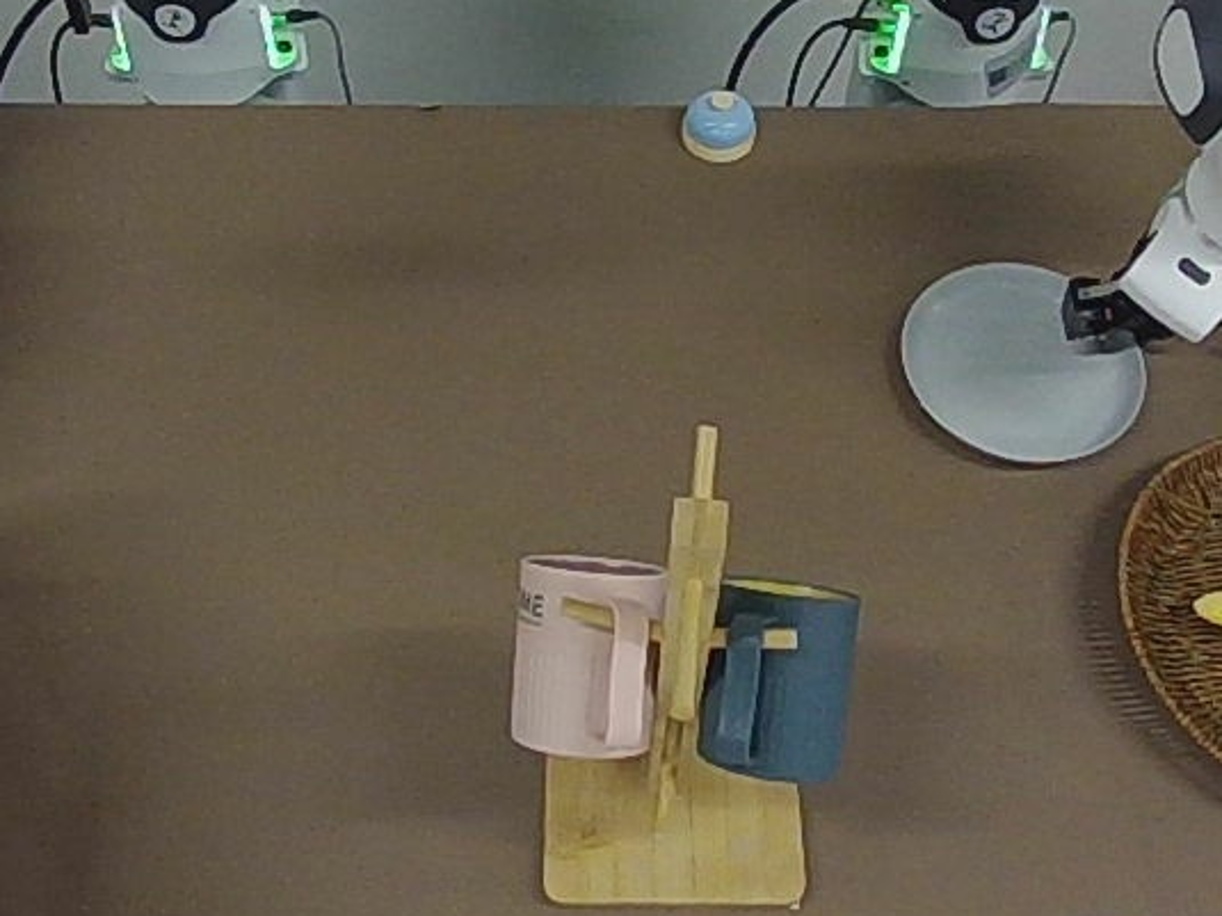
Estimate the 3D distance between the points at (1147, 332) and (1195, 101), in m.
0.254
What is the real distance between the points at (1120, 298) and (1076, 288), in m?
0.032
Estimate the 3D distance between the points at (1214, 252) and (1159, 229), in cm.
3.7
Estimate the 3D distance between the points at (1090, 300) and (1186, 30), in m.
0.224
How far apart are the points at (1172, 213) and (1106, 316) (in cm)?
16.9
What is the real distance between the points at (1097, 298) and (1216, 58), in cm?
22.1
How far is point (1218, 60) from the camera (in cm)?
84.7
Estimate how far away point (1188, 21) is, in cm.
86.8
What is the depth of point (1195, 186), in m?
0.896
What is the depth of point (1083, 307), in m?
1.021
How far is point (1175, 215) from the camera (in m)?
0.912
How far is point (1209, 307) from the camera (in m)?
0.898
